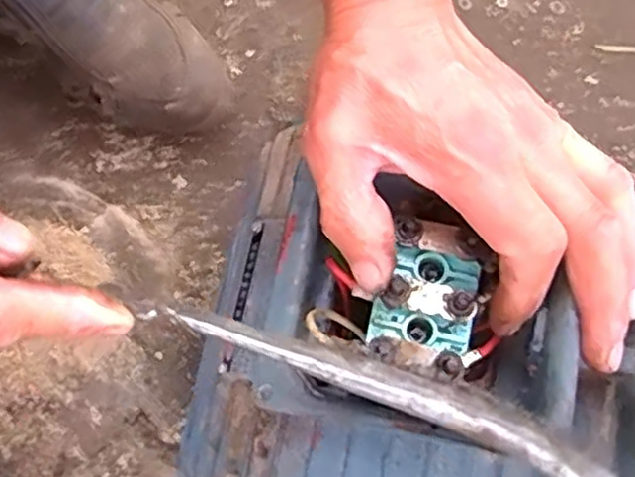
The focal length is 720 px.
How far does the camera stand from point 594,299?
0.834 ft

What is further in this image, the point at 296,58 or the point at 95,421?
the point at 296,58

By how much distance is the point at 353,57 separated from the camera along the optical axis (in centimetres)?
26.5

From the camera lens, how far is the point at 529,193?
0.25m

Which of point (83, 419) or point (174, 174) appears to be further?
point (174, 174)

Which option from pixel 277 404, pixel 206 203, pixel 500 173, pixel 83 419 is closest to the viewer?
pixel 500 173

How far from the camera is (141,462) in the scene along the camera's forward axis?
49.0cm

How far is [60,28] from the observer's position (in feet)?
1.61

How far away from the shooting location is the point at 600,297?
0.829ft

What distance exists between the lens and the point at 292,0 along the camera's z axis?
0.58m

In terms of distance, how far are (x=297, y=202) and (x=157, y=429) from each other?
0.857 ft

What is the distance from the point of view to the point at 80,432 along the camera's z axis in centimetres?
49.0

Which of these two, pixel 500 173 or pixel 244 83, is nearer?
pixel 500 173

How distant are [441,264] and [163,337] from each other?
0.28 metres

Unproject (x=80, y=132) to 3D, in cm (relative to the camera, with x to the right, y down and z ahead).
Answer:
(-18.0, -8.1, 54.2)

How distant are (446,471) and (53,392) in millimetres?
303

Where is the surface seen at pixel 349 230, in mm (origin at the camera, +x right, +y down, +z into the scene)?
(12, -3, 264)

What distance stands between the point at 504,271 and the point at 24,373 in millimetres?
369

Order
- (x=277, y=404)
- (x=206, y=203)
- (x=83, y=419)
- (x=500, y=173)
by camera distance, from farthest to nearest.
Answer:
1. (x=206, y=203)
2. (x=83, y=419)
3. (x=277, y=404)
4. (x=500, y=173)

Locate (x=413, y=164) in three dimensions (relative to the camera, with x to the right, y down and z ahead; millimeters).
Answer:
(34, -26, 254)

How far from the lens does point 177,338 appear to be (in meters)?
0.52

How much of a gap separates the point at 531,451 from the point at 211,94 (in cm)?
36.0

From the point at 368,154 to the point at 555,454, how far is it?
11.9cm
